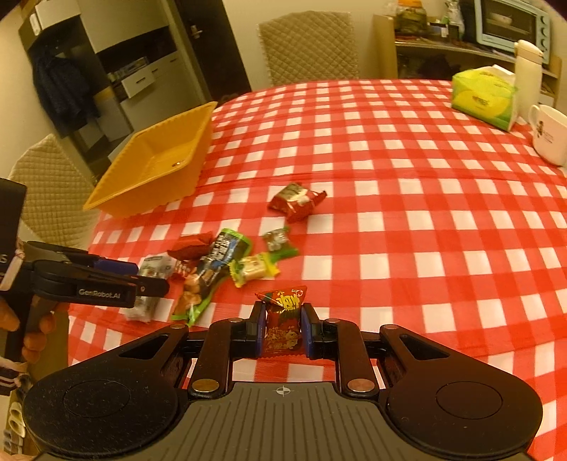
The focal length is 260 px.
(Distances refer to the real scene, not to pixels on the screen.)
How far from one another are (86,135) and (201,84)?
5.264ft

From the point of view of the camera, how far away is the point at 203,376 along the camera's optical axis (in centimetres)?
6.0

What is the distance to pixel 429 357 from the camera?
71mm

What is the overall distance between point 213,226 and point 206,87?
130.23 inches

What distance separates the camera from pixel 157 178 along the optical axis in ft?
1.10

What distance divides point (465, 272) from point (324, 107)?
426mm

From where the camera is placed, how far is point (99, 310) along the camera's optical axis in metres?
0.29

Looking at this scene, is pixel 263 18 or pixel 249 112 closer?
pixel 249 112

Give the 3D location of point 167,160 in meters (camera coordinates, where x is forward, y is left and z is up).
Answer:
(0.508, 0.244, 0.182)

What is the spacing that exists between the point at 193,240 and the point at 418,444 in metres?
0.27

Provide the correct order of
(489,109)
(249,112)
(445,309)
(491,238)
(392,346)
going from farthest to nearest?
(249,112)
(489,109)
(491,238)
(445,309)
(392,346)

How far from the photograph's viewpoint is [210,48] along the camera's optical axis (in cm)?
245.1

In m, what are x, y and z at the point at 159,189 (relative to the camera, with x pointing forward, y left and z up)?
(0.357, 0.182, 0.083)

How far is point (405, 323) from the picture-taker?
20.1 cm

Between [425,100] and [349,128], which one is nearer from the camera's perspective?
[349,128]

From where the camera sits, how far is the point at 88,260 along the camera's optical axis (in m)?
0.23

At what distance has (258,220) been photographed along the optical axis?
12.54 inches

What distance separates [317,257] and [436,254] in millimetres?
123

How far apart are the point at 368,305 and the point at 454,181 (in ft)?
0.69

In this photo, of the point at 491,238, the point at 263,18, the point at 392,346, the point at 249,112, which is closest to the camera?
the point at 392,346

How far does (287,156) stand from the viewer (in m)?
0.40

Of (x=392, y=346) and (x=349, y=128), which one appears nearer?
(x=392, y=346)

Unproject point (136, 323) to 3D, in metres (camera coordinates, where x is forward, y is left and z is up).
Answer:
(0.261, 0.167, -0.089)
